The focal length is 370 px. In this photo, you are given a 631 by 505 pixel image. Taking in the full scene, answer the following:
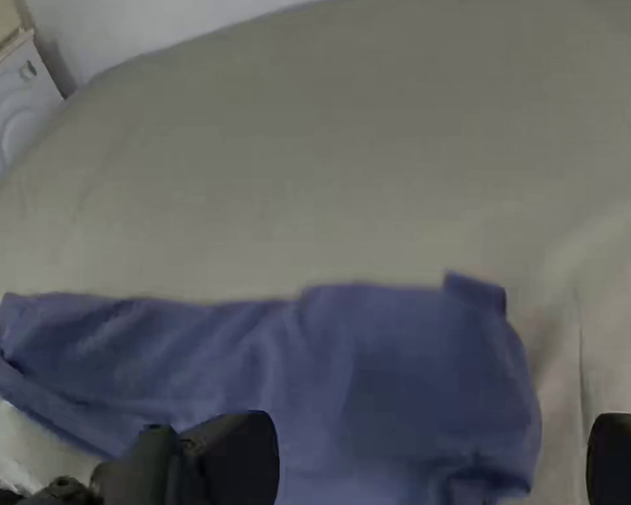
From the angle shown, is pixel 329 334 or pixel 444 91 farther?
pixel 444 91

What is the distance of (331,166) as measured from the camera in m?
0.37

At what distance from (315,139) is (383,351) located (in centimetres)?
26.6

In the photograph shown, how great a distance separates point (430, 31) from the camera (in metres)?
0.53

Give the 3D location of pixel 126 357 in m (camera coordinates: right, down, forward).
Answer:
(-0.173, 0.089, 0.307)

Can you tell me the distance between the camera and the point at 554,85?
0.34m

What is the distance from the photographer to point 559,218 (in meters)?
0.24

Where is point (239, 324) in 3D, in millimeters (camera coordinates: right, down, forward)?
(-61, 55, 290)

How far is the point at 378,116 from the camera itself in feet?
1.32

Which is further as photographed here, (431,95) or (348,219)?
(431,95)

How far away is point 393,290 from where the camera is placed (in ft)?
0.83

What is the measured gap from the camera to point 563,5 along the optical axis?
0.50 m

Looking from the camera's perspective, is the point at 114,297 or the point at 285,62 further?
the point at 285,62

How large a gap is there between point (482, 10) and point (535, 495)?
0.74 m

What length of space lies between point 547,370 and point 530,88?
329 mm

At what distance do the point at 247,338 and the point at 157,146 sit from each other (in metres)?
0.40

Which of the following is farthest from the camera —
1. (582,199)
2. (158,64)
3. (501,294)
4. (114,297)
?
(158,64)

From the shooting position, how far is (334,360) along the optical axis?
23.4cm

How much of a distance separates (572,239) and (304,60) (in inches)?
20.50

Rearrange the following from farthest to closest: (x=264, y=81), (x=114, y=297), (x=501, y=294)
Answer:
1. (x=264, y=81)
2. (x=114, y=297)
3. (x=501, y=294)

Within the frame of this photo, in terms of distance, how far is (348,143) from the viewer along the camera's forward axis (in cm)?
38.5

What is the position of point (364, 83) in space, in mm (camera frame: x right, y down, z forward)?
(54, -222, 461)

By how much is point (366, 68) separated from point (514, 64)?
20.7 centimetres
